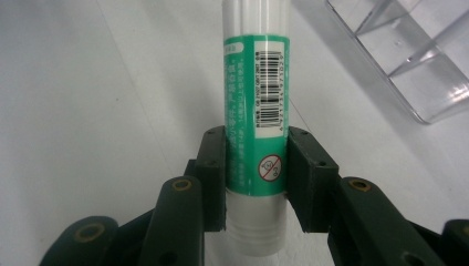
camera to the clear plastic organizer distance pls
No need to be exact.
around 187 mm

